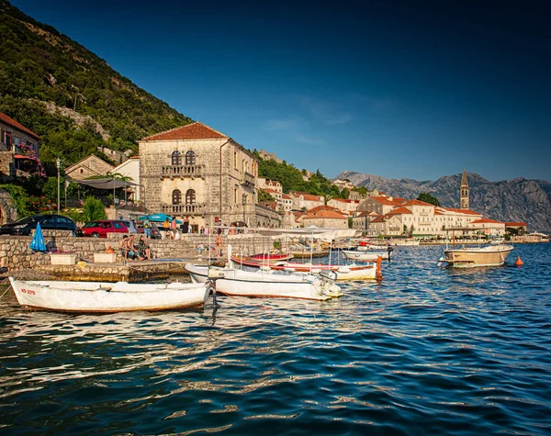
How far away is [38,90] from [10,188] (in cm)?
5652

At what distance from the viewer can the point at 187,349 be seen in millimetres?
10180

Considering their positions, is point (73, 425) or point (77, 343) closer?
point (73, 425)

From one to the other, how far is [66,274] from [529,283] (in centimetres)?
2626

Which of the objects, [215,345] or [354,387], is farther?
[215,345]

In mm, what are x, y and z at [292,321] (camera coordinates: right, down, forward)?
(564, 3445, 13742)

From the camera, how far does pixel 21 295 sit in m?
14.2

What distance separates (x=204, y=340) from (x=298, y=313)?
4905 millimetres

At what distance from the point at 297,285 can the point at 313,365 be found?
879 centimetres

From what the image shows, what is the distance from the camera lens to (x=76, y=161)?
190 feet

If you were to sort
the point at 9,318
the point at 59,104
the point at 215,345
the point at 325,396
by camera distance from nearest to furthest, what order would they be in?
1. the point at 325,396
2. the point at 215,345
3. the point at 9,318
4. the point at 59,104

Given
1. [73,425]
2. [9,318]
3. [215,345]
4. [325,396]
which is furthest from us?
[9,318]

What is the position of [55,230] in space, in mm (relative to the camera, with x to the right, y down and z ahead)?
(-12858, 752, 24203)

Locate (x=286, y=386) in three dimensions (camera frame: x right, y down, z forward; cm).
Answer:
(22, 319, 782)

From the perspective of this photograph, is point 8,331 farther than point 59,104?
No

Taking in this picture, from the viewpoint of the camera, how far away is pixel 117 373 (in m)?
8.41

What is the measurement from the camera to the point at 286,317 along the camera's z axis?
1445 cm

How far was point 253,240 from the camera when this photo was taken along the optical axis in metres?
33.5

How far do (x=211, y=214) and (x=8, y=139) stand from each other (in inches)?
728

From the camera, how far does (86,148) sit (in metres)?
61.8

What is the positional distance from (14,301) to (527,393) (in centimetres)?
1705

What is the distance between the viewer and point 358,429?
19.8ft

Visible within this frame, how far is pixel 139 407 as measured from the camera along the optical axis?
6.75m
